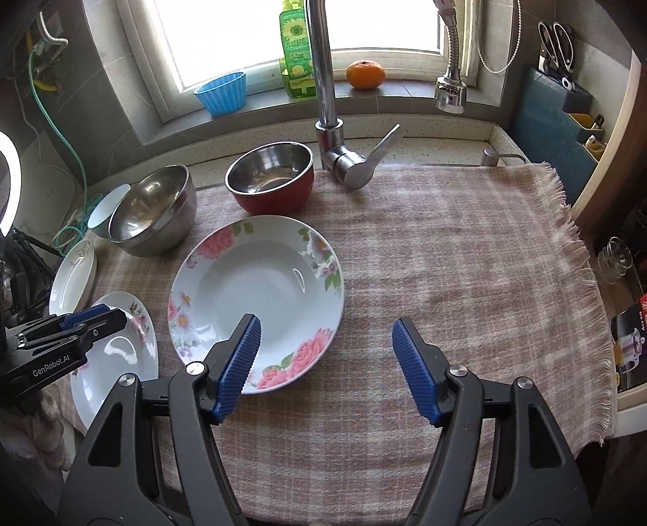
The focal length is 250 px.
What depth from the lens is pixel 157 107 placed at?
44.7 cm

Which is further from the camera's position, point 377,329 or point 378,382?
point 377,329

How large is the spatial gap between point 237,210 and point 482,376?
351 millimetres

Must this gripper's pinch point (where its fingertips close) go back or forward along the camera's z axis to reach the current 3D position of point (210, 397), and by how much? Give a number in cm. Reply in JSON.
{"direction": "back", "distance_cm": 6.5}

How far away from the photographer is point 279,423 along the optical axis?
0.179 meters

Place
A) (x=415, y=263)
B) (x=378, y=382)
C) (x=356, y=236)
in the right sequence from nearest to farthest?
(x=378, y=382) < (x=415, y=263) < (x=356, y=236)

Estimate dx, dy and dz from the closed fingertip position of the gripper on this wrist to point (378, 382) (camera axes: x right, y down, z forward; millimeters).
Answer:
(45, 72, 63)

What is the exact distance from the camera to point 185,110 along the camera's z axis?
47.5 cm

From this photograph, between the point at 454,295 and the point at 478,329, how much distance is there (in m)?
0.043

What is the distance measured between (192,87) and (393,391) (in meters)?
0.696

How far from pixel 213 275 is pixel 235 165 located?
14.6 centimetres

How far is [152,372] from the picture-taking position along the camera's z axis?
18.4cm

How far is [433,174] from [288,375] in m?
0.315

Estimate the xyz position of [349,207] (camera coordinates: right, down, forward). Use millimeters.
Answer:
(30, -59, 298)

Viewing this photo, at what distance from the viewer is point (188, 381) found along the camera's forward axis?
0.064 m

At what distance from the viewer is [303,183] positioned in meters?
0.266

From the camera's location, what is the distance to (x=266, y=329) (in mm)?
227

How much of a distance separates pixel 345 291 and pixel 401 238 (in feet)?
0.295

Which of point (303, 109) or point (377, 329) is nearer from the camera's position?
point (377, 329)

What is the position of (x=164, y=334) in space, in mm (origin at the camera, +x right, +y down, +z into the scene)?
(-183, 90, 233)

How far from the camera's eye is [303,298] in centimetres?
23.0

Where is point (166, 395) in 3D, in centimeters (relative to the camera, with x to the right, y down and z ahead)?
(-5.3, 4.7, 6.2)

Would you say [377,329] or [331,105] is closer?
[377,329]

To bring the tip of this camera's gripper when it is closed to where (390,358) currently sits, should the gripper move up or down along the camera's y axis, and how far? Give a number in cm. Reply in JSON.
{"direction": "down", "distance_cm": 5.4}

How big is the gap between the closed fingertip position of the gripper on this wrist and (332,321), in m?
0.068

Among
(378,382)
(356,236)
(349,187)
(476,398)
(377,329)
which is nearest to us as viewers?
(476,398)

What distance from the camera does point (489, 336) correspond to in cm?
19.5
